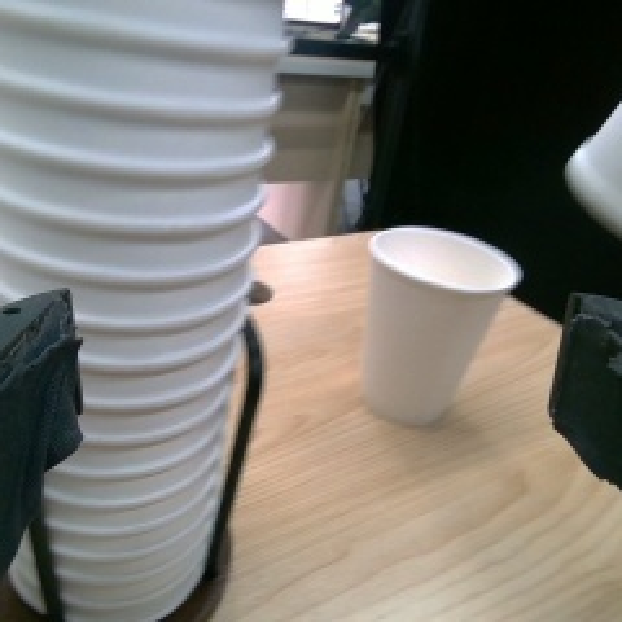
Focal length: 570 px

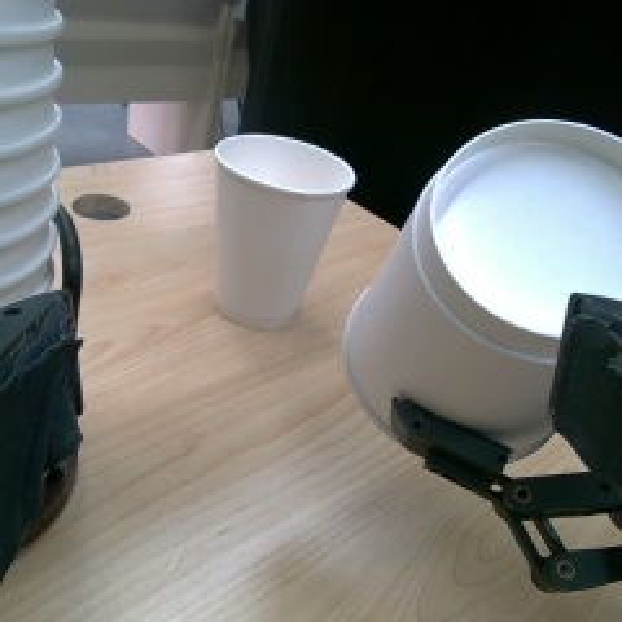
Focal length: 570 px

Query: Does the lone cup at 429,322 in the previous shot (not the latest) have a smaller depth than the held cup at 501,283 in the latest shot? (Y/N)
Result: N
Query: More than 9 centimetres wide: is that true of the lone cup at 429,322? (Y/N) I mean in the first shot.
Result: N
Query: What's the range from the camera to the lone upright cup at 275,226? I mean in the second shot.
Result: 33.3 centimetres
